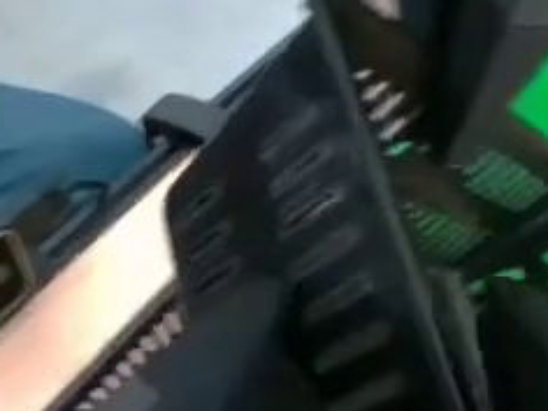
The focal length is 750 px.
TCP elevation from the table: 21 centimetres
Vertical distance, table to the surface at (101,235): 0 centimetres
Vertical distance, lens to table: 30 centimetres
